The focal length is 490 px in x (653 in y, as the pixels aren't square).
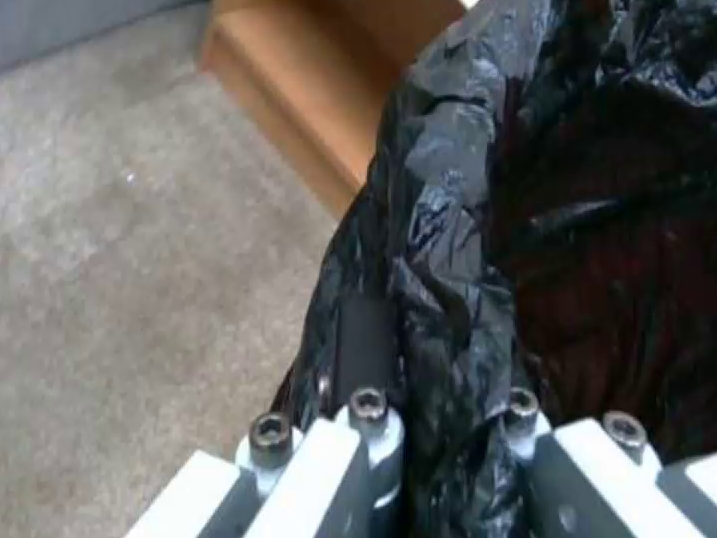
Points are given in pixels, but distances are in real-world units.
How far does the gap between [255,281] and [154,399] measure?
0.158 meters

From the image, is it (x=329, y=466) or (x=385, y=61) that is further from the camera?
(x=385, y=61)

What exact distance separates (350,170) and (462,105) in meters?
0.510

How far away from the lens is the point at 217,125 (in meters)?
0.641

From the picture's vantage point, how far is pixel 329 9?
81.5 cm

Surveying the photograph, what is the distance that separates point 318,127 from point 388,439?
1.889 feet

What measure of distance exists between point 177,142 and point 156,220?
4.01 inches

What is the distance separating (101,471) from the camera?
38.1 cm

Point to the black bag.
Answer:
(457, 331)

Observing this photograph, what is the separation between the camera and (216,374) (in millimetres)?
475

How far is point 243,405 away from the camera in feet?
1.555

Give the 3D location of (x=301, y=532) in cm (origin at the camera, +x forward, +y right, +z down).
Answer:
(6.9, -0.8, 2.8)

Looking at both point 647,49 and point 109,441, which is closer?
point 647,49

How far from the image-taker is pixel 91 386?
407 mm

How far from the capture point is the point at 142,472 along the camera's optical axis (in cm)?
39.6

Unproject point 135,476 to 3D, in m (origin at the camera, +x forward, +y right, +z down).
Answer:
(0.392, -0.179, 0.125)

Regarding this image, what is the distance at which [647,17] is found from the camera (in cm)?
16.3

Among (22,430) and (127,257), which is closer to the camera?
(22,430)
